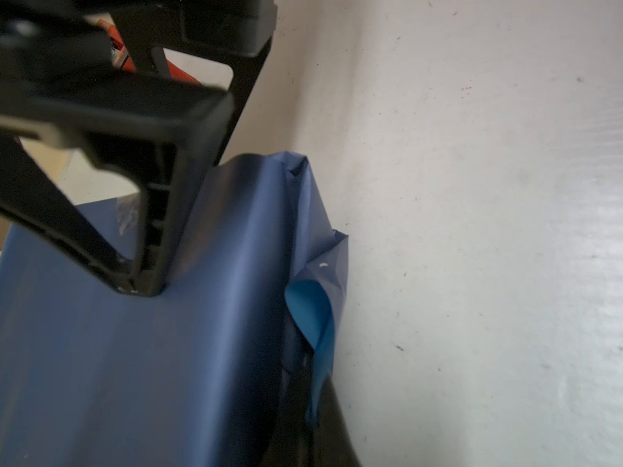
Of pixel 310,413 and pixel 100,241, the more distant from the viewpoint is pixel 100,241.
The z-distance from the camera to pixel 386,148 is 6 in.
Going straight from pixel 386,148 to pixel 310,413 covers 5 in.
